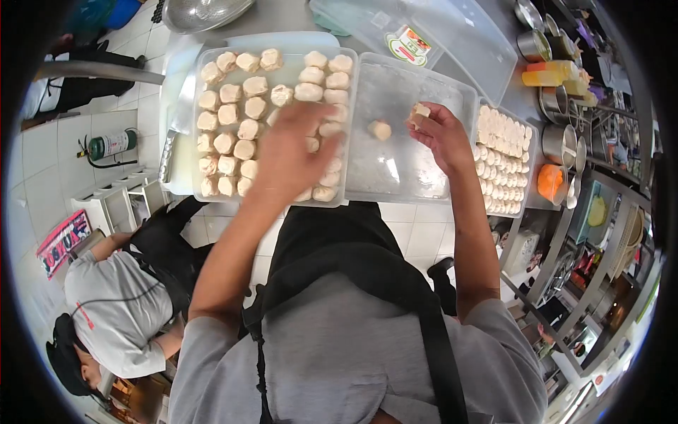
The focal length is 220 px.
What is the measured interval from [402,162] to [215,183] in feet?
1.30

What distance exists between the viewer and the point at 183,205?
3.122 ft

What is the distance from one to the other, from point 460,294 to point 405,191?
26.1cm

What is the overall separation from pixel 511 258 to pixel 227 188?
54.61 inches

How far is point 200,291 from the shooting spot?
0.27 meters

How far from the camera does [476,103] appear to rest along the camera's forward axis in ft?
1.28

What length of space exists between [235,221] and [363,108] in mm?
311

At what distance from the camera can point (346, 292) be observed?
253mm

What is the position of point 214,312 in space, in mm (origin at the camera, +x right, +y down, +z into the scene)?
(-177, 153, 250)

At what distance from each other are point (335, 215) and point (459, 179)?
0.46 metres

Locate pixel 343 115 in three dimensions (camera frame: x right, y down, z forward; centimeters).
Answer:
(1.1, -15.9, 35.3)

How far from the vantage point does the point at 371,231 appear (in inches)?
26.30

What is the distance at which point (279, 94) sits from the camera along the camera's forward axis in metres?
0.33

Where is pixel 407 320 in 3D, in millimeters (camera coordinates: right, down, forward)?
(79, 128, 213)

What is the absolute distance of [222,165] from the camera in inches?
13.74

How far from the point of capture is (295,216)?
2.381 ft

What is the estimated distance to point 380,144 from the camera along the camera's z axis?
1.432 ft
